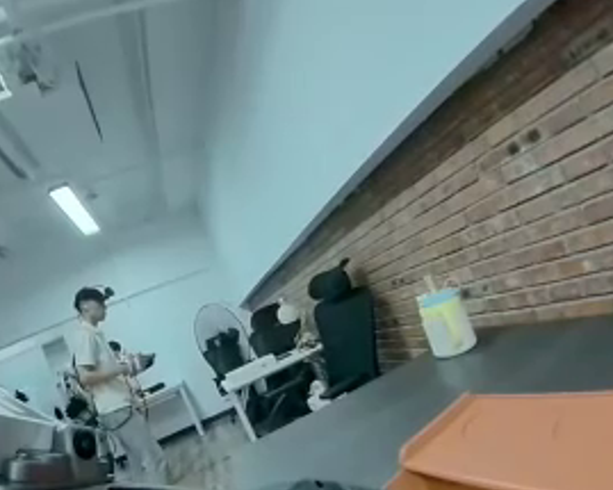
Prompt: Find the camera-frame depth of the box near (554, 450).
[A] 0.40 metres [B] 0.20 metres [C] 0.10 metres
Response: [B]

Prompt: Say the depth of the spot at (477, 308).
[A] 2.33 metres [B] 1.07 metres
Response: [B]

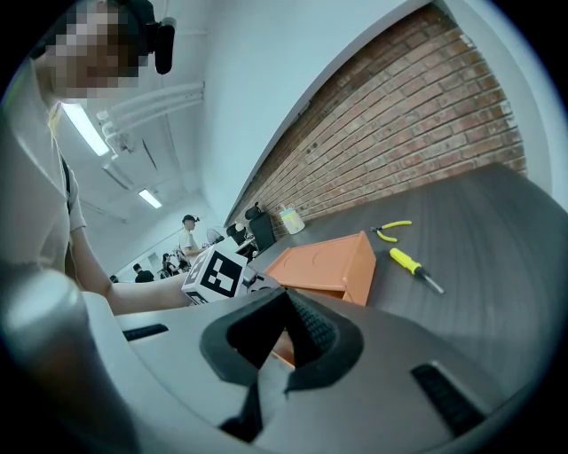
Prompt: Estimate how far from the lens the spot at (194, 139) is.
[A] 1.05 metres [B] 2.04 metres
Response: [B]

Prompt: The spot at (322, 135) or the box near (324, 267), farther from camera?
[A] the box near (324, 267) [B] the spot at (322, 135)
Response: [B]

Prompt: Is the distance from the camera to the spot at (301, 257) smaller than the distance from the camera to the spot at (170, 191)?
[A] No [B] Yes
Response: [B]

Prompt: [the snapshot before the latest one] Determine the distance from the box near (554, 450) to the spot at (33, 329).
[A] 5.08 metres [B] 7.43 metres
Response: [A]

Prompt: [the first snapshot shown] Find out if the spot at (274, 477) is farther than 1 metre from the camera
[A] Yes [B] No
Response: [B]

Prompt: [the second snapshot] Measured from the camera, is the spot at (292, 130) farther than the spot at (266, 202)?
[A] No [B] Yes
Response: [A]

